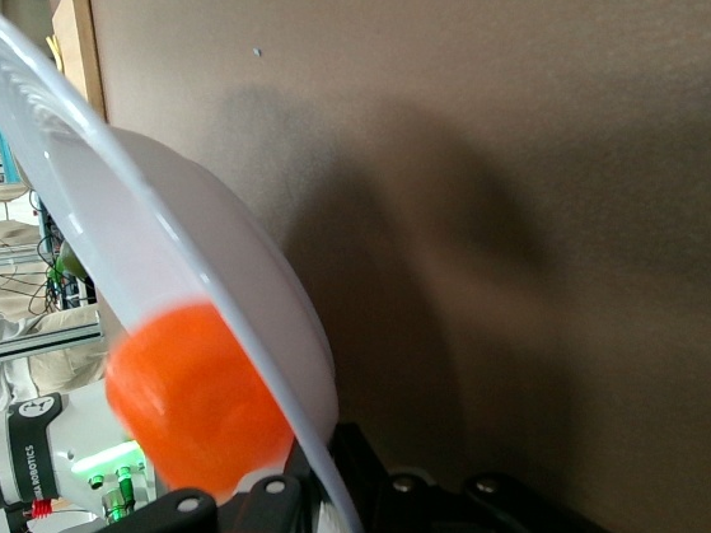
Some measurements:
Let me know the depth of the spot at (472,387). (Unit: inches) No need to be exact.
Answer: Its depth is about 5 in.
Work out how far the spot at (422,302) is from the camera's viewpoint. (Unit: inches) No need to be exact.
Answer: About 5 in from the camera.
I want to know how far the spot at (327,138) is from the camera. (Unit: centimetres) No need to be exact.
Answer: Somewhere near 16 cm.
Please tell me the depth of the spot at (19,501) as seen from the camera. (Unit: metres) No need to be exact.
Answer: Depth: 0.58 m.
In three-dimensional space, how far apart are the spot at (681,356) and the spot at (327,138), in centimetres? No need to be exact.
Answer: Approximately 12 cm.
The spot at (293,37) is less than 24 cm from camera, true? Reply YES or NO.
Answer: YES
